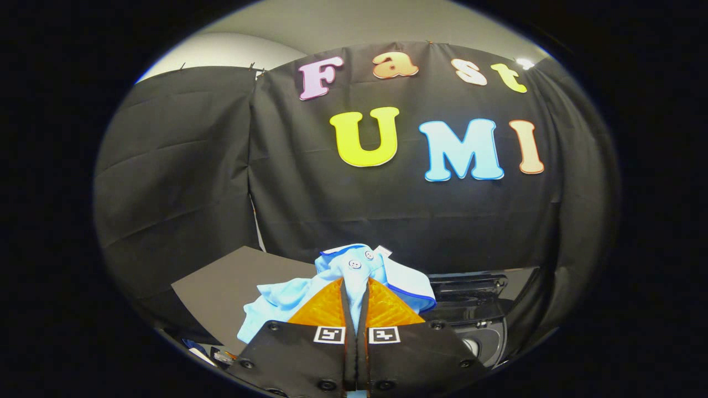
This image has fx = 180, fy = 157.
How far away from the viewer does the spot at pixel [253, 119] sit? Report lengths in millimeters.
roughly 756 mm
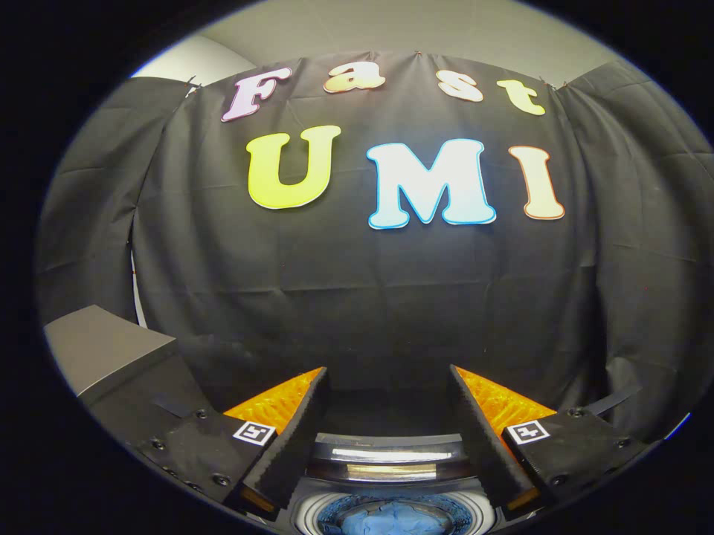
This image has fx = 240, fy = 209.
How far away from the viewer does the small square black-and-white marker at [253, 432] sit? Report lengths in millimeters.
roughly 65 mm
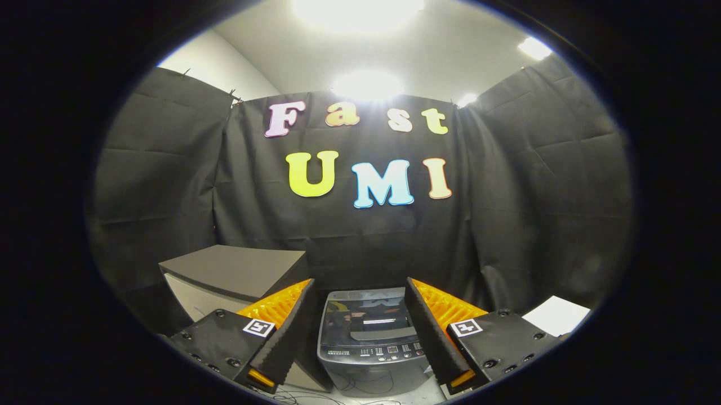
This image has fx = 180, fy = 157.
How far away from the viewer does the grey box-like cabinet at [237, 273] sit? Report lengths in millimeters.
roughly 324 mm
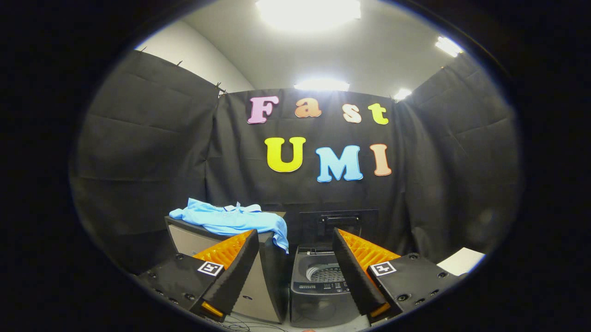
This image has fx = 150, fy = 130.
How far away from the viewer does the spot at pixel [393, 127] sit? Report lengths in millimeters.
roughly 1177 mm
